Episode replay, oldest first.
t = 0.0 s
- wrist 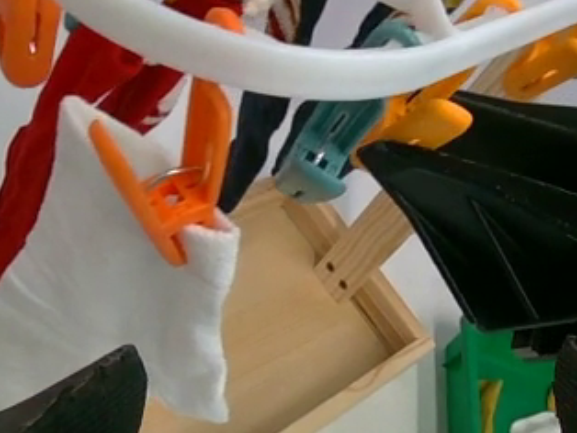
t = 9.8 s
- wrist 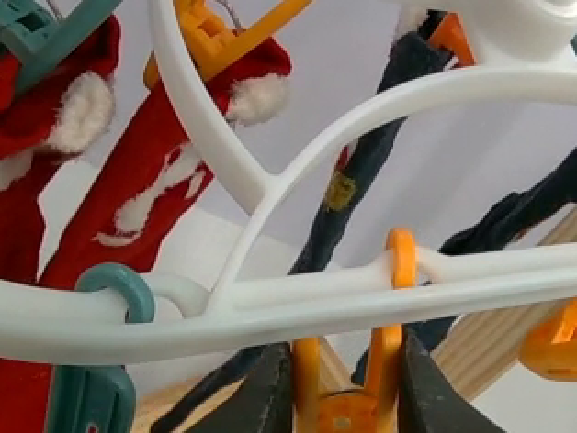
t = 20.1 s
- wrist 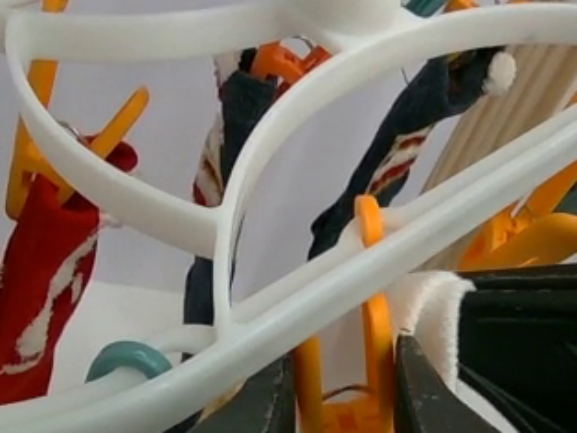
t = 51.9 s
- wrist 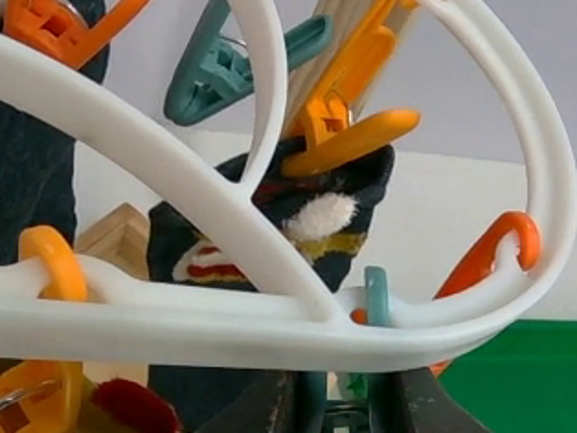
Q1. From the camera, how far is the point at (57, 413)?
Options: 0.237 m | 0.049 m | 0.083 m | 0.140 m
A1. 0.140 m

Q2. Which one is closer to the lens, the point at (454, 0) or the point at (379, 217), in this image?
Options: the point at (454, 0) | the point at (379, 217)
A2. the point at (454, 0)

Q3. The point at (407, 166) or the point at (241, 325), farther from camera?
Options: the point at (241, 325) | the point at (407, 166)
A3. the point at (407, 166)

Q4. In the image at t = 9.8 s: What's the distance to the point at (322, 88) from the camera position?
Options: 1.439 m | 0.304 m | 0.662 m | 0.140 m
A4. 0.662 m

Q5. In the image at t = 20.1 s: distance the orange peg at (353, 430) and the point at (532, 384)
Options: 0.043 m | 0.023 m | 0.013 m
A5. 0.043 m

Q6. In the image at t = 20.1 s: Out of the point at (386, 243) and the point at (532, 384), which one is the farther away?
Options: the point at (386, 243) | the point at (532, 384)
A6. the point at (532, 384)

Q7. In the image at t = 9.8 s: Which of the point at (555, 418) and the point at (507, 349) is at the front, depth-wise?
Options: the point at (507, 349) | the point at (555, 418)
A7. the point at (507, 349)

